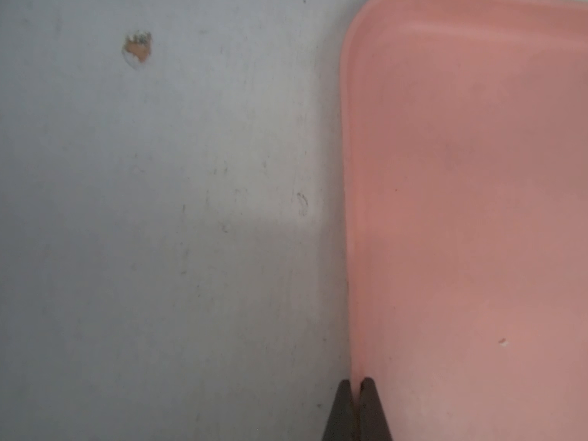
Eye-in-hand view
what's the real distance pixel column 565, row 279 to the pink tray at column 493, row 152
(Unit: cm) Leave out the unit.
6.3
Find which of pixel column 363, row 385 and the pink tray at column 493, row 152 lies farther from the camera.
pink tray at column 493, row 152
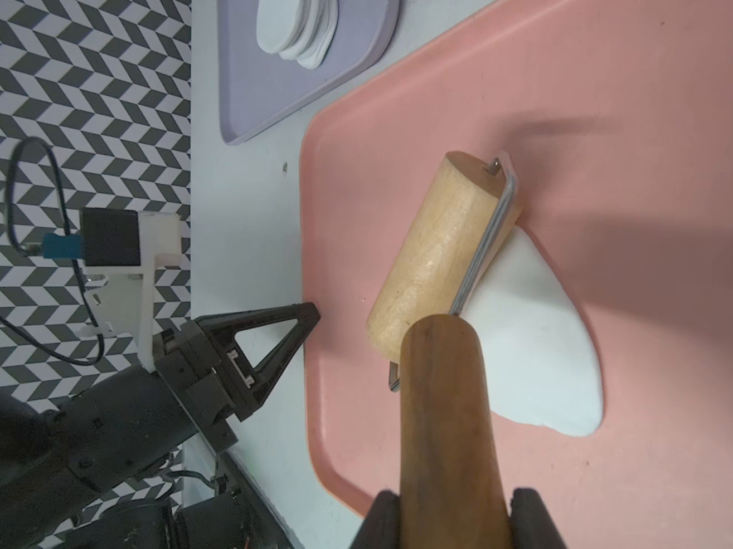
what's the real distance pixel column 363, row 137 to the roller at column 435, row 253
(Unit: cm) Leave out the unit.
13.6
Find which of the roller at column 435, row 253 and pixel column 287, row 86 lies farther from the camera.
pixel column 287, row 86
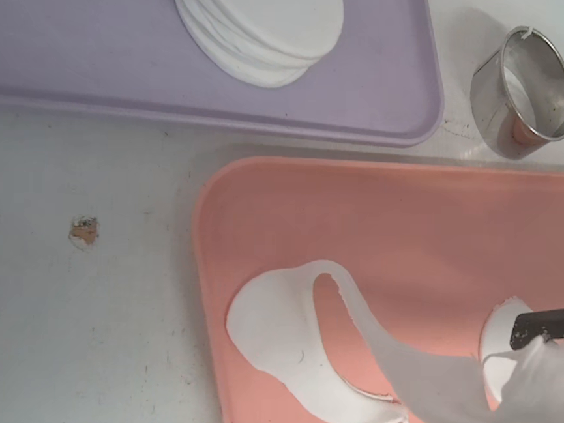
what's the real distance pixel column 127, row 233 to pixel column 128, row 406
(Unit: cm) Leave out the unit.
6.9
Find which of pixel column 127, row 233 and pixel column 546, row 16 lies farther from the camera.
pixel column 546, row 16
